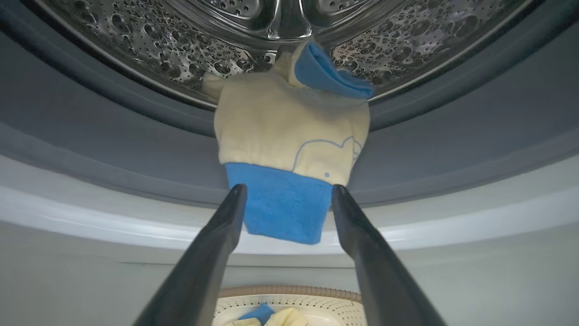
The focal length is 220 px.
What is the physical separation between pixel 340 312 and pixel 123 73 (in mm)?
410

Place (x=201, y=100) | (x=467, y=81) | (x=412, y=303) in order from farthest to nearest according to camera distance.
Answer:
(x=201, y=100) → (x=467, y=81) → (x=412, y=303)

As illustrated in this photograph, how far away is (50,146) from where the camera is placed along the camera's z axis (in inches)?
4.56

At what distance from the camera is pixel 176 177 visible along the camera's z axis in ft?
0.521

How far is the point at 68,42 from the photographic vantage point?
0.471 ft

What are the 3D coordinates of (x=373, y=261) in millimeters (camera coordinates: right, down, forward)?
(25, 31, 66)

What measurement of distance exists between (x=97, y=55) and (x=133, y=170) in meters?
0.094

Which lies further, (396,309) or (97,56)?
(97,56)

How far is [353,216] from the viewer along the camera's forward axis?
82 millimetres

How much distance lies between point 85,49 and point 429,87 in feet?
0.799

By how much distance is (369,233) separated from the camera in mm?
73

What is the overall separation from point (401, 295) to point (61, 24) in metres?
0.236

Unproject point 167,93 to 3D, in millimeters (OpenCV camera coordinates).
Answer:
(-108, -56, 196)

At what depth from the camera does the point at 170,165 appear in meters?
0.160

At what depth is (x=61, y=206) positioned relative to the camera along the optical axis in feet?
0.587

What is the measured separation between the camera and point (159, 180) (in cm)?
15.3

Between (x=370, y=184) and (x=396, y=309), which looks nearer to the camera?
(x=396, y=309)

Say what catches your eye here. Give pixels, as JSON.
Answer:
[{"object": "grey gasket", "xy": [90, 136]}, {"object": "steel drum", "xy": [135, 50]}]
